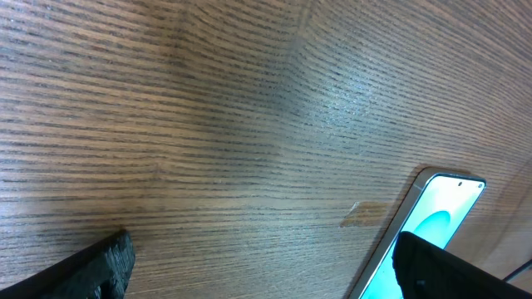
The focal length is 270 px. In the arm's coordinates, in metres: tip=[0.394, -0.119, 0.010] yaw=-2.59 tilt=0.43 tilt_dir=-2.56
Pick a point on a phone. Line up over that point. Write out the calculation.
Phone: at (445, 190)
Spot straight below the gripper: (241, 208)
Offset right in the picture ≈ 0.130 m
Offset up in the picture ≈ -0.021 m, ignoring height (the point only appears above the landing spot because of the viewpoint)
Picture right, in the arm's axes = (cos(yaw), sin(yaw)) = (cos(-2.59), sin(-2.59)) = (-0.852, -0.524)
Picture up, in the arm's axes = (-sin(yaw), cos(yaw)) = (0.524, -0.852)
Move = offset right * picture right + offset up * picture up = 0.130 * (-0.852, -0.524) + (-0.021) * (0.524, -0.852) = (-0.122, -0.050) m
New position = tip + move = (0.394, -0.119) + (-0.122, -0.050) = (0.272, -0.169) m
Length of the move = sqrt((-0.122)^2 + (-0.050)^2) = 0.132 m
Lined up already (within 0.02 m)? 0.132 >= 0.02, so no
